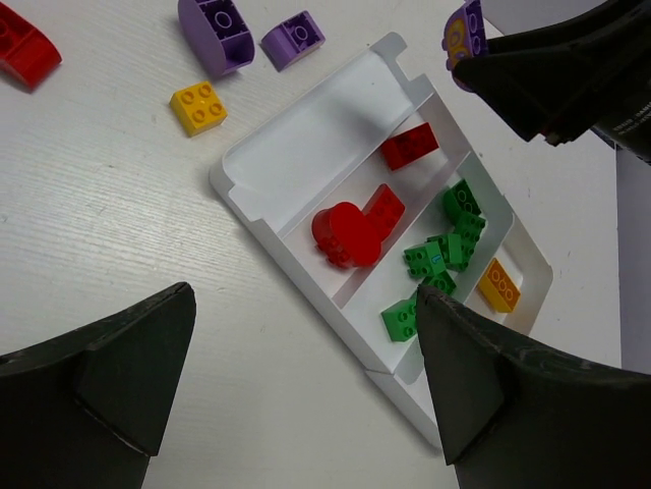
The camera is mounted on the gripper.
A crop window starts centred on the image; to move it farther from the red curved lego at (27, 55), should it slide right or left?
right
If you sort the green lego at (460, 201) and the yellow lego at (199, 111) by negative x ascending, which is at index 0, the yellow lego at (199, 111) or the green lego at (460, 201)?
the green lego
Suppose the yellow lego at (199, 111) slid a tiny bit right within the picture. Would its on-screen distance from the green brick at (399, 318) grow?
no
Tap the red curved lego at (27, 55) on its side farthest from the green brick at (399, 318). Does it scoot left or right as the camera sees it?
right
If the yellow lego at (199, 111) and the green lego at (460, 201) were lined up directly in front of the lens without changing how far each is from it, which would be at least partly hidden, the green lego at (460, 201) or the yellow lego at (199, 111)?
the green lego
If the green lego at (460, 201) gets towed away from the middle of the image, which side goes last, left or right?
left
